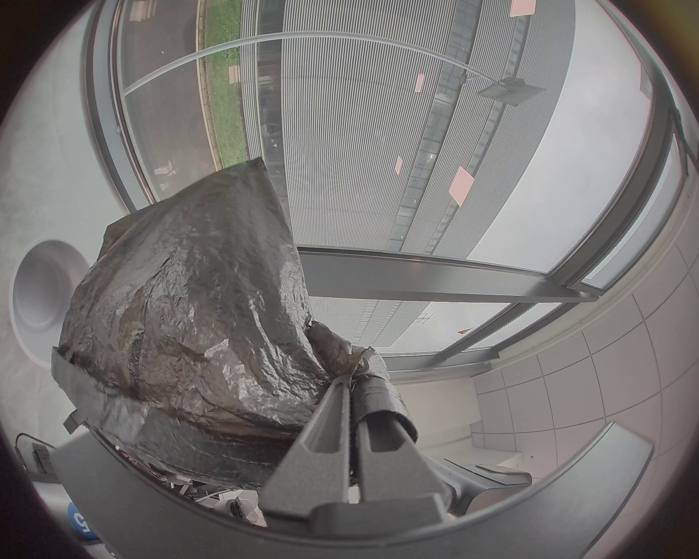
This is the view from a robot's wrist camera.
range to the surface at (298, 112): 324 mm
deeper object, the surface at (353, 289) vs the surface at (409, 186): The surface at (353, 289)
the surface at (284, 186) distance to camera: 480 mm
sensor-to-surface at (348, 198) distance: 516 mm
